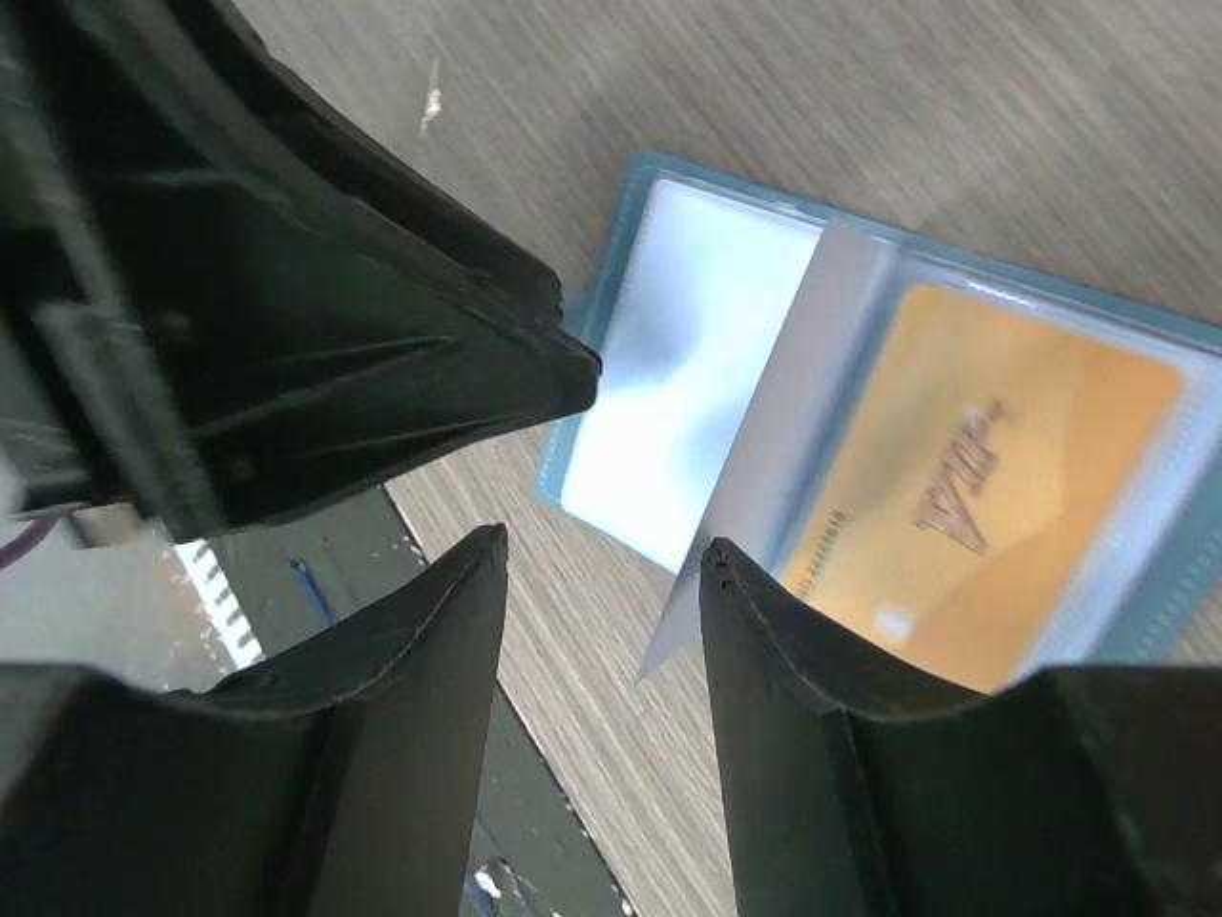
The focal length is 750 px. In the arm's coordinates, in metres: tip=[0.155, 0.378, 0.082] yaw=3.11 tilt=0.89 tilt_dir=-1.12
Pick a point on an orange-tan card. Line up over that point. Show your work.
Orange-tan card: pixel (1003, 428)
Spot straight below the gripper: (702, 507)
Error right in the picture ≈ 0.068 m
Error up in the picture ≈ 0.024 m
Picture right, in the arm's axes = (cos(yaw), sin(yaw)) = (cos(3.11), sin(3.11)) = (-1.000, 0.032)
Picture up, in the arm's axes = (-sin(yaw), cos(yaw)) = (-0.032, -1.000)
Move = error right × picture right + error up × picture up = 0.068 × (-1.000, 0.032) + 0.024 × (-0.032, -1.000) = (-0.069, -0.022) m
New position = tip + move = (0.155, 0.378) + (-0.069, -0.022) = (0.086, 0.356) m
Distance to move = √((-0.069)² + (-0.022)²) = 0.072 m
Lined up before the move (within 0.02 m)? 0.072 ≥ 0.02, so no
